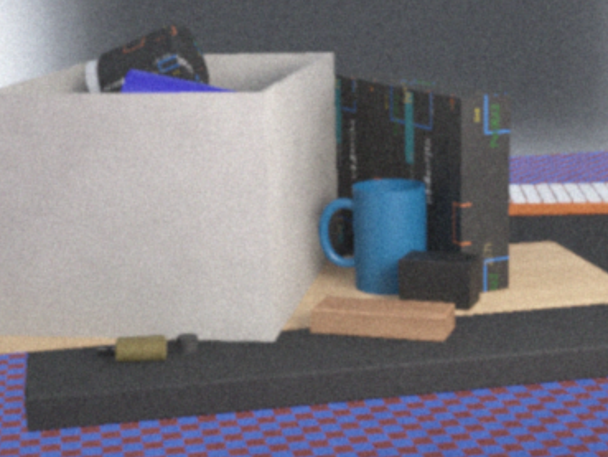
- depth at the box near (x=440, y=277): 1254 mm
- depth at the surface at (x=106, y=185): 1173 mm
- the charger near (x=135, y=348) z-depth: 1124 mm
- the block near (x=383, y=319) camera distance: 1170 mm
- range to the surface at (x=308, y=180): 1347 mm
